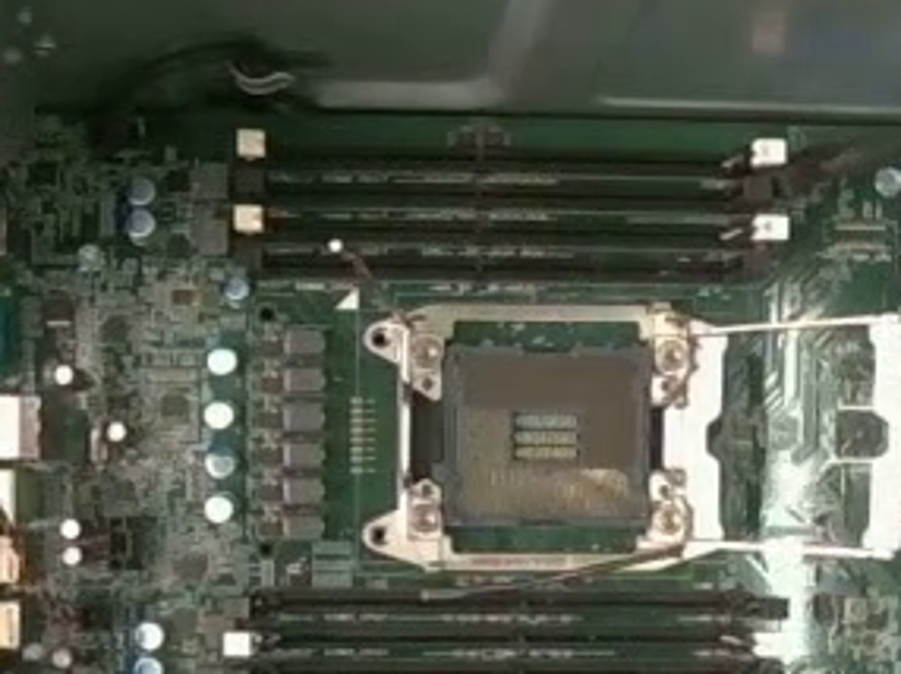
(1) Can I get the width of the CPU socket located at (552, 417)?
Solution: 85 mm
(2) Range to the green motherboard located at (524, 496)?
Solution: 352 mm
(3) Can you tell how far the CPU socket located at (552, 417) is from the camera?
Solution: 352 mm
